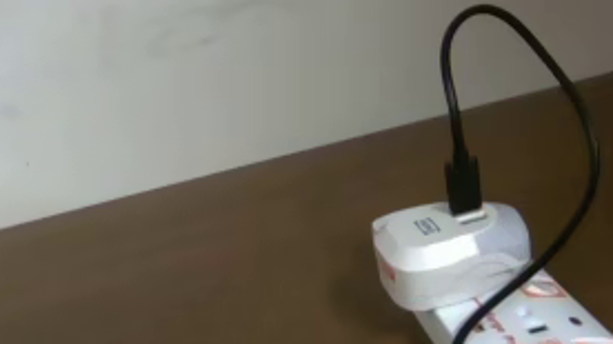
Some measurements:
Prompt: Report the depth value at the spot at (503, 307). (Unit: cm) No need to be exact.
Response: 36cm

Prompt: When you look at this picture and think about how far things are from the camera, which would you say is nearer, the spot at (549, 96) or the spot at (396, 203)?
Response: the spot at (396, 203)

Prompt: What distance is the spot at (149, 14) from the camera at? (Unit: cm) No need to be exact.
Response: 57cm

